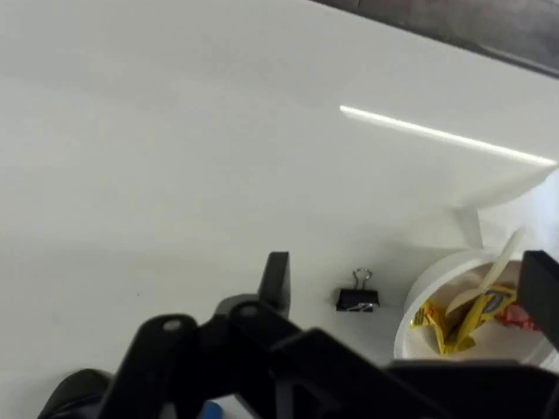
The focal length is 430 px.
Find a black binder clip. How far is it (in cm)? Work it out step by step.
Position in the image: (359, 299)
Opposite edges: (357, 311), (358, 268)
Apparent size = sqrt((358 - 357)^2 + (311 - 268)^2) = 43 px
Physical size ≈ 3.6 cm
Distance = focal length * physical size / apparent size = 430 * 3.6 / 43 = 36.0 cm
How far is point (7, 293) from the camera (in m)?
0.306
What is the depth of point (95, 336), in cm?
33.3
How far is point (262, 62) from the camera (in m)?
0.272
